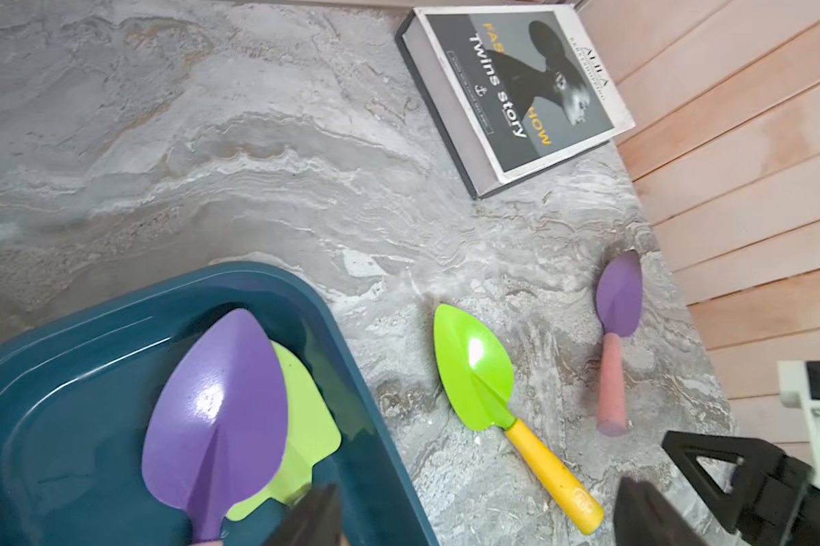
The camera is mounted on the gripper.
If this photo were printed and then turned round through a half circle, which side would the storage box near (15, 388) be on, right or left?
right
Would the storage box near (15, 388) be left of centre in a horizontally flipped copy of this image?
no
